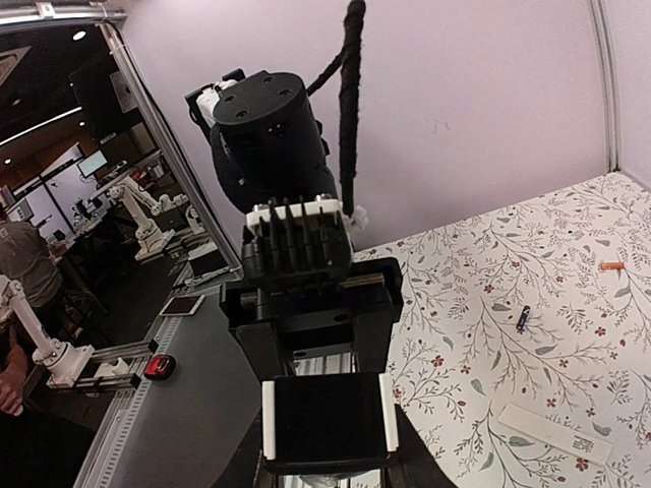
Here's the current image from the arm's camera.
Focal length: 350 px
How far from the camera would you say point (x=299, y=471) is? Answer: 2.6in.
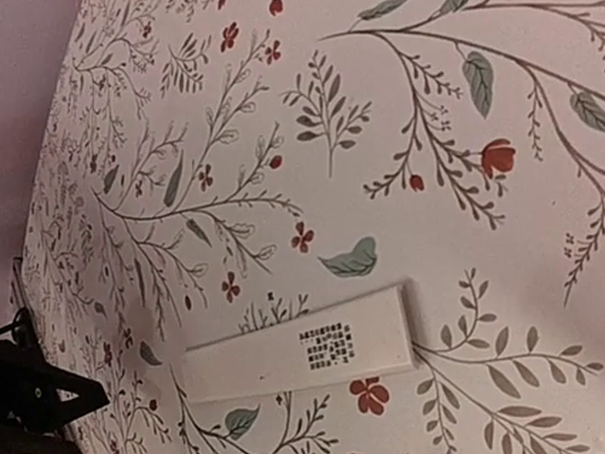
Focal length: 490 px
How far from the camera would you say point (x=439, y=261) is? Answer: 6.0in.
